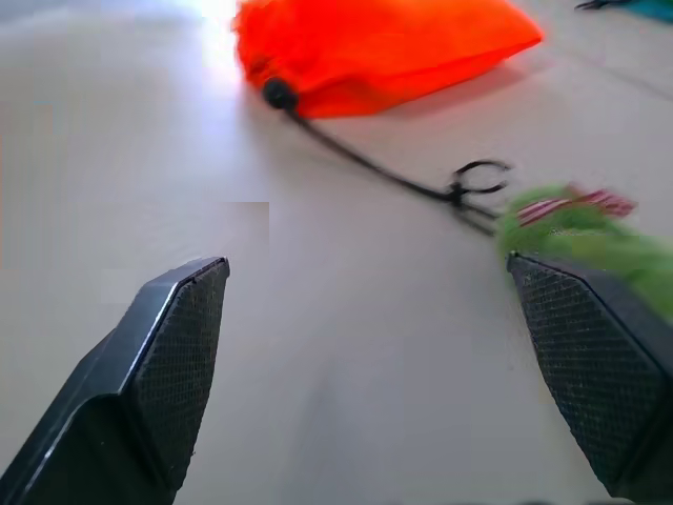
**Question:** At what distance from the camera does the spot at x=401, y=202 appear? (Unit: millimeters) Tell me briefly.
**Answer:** It's roughly 197 mm from the lens.

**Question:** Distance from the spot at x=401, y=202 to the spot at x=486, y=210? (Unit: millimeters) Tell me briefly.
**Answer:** They're about 39 mm apart.

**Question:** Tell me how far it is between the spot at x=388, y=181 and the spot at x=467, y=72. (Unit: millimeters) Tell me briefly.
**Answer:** Straight line: 112 mm.

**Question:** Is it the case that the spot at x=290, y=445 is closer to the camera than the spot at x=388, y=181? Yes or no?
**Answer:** yes

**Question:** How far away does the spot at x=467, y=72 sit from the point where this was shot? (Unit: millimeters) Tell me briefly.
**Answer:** About 262 mm.

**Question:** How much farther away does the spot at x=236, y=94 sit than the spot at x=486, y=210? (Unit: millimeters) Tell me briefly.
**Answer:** Estimated 76 mm.

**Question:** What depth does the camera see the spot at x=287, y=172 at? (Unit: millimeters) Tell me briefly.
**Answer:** Depth: 214 mm.

